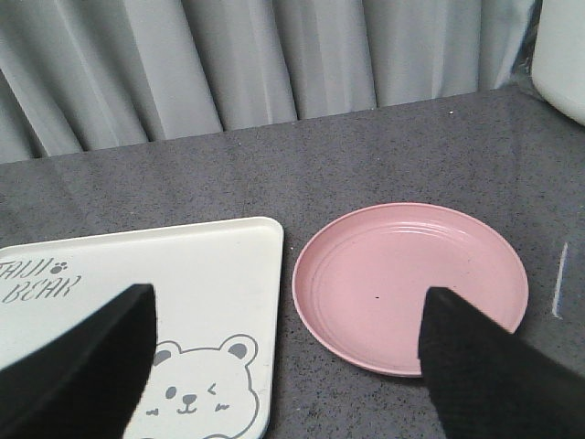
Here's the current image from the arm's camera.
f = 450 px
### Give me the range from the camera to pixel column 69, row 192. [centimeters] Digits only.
68.7

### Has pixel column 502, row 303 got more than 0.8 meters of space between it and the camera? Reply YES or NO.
NO

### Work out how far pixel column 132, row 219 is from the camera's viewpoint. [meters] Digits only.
0.598

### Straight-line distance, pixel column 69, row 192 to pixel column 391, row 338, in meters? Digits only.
0.537

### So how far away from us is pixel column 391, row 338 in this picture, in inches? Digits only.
14.9

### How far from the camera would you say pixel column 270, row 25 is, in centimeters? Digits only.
65.0

